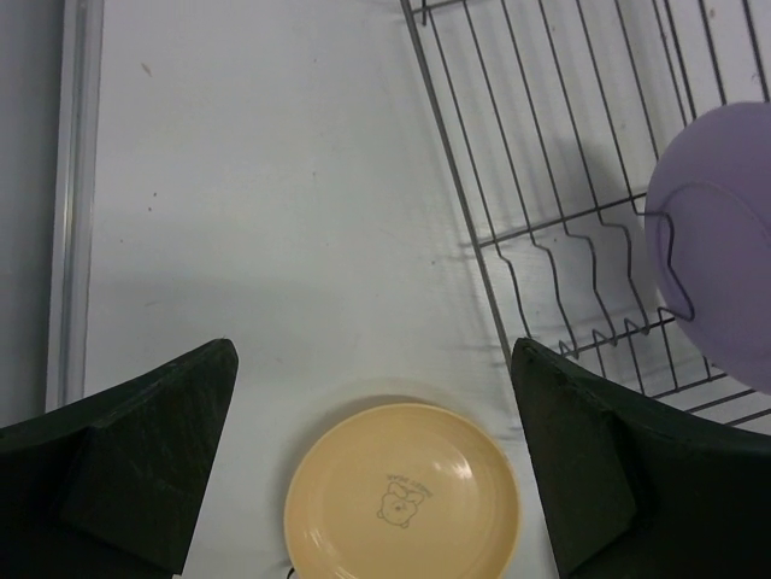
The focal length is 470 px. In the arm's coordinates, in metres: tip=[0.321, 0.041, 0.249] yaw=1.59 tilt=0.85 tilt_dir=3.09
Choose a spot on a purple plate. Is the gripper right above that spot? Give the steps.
Purple plate: pixel (711, 181)
Going straight down, the gripper lands at: (361, 304)
Gap right in the picture: about 0.207 m
Gap up in the picture: about 0.078 m
Picture right, in the arm's axes = (cos(yaw), sin(yaw)) = (cos(1.59), sin(1.59)) = (-0.019, 1.000)
Picture up, in the arm's axes = (-sin(yaw), cos(yaw)) = (-1.000, -0.019)
Move = gap right * picture right + gap up * picture up = 0.207 * (-0.019, 1.000) + 0.078 * (-1.000, -0.019) = (-0.082, 0.206) m
Target = tip + move = (0.321, 0.041) + (-0.082, 0.206) = (0.239, 0.247) m
Distance to move = sqrt((-0.082)^2 + 0.206^2) = 0.222 m
Lined up (within 0.02 m)? 0.222 >= 0.02, so no
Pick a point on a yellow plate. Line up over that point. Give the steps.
Yellow plate: pixel (402, 493)
Going straight down, the gripper lands at: (361, 304)
Gap right in the picture: about 0.034 m
Gap up in the picture: about -0.166 m
Picture right, in the arm's axes = (cos(yaw), sin(yaw)) = (cos(1.59), sin(1.59)) = (-0.019, 1.000)
Picture up, in the arm's axes = (-sin(yaw), cos(yaw)) = (-1.000, -0.019)
Move = gap right * picture right + gap up * picture up = 0.034 * (-0.019, 1.000) + (-0.166) * (-1.000, -0.019) = (0.165, 0.037) m
Target = tip + move = (0.321, 0.041) + (0.165, 0.037) = (0.486, 0.078) m
Distance to move = sqrt(0.165^2 + 0.037^2) = 0.169 m
Already lined up (within 0.02 m)? 0.169 >= 0.02, so no
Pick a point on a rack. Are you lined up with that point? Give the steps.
Rack: pixel (560, 99)
Going straight down, the gripper lands at: (361, 304)
Gap right in the picture: about 0.171 m
Gap up in the picture: about 0.173 m
Picture right, in the arm's axes = (cos(yaw), sin(yaw)) = (cos(1.59), sin(1.59)) = (-0.019, 1.000)
Picture up, in the arm's axes = (-sin(yaw), cos(yaw)) = (-1.000, -0.019)
Move = gap right * picture right + gap up * picture up = 0.171 * (-0.019, 1.000) + 0.173 * (-1.000, -0.019) = (-0.176, 0.168) m
Target = tip + move = (0.321, 0.041) + (-0.176, 0.168) = (0.145, 0.209) m
Distance to move = sqrt((-0.176)^2 + 0.168^2) = 0.243 m
Lined up (within 0.02 m)? 0.243 >= 0.02, so no
